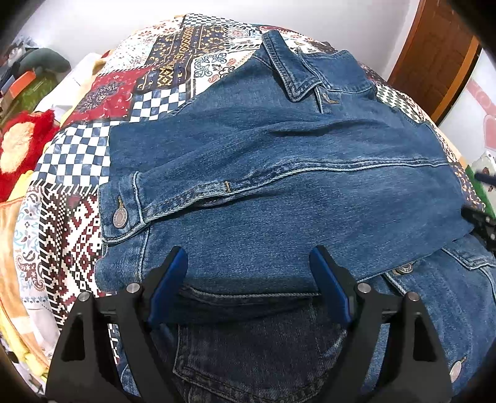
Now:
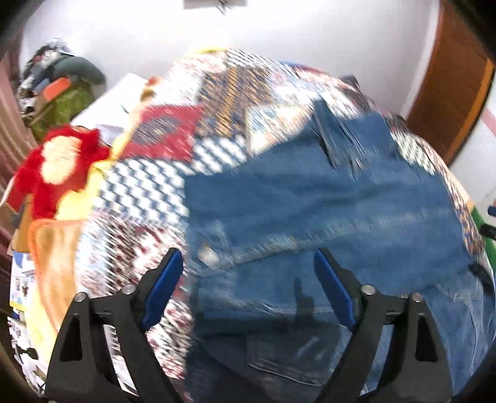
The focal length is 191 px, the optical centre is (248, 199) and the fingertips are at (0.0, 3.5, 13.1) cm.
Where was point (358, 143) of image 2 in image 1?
[324, 79]
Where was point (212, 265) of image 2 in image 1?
[122, 228]
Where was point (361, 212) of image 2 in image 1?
[332, 148]
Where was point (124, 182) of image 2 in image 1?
[60, 151]
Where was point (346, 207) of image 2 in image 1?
[309, 142]
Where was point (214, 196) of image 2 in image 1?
[139, 145]
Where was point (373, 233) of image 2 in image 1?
[351, 175]
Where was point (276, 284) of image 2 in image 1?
[205, 248]
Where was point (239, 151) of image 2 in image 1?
[179, 98]
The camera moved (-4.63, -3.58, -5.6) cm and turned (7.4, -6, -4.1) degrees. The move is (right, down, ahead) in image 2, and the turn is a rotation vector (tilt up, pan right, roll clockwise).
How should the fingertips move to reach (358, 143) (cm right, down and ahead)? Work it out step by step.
In image 1: (324, 79)
Lens distortion: too large to triangulate
Depth by eye ≈ 26.9 cm
Right of the camera ≈ 18.1 cm
Down from the camera ≈ -9.2 cm
Offset = (right, down, depth) - fingertips = (18.1, -9.2, 26.9) - (0.0, 3.5, 13.1) = (18.1, -12.7, 13.8) cm
Is that point where the fingertips would close? no
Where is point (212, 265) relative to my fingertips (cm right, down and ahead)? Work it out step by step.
In image 1: (122, 228)
Lens distortion: too large to triangulate
Depth by eye ≈ 18.6 cm
Right of the camera ≈ -3.7 cm
Down from the camera ≈ 6.8 cm
Offset = (right, down, depth) - fingertips = (-3.7, 6.8, 18.6) - (0.0, 3.5, 13.1) = (-3.7, 3.3, 5.5) cm
Is that point where the fingertips would close? no
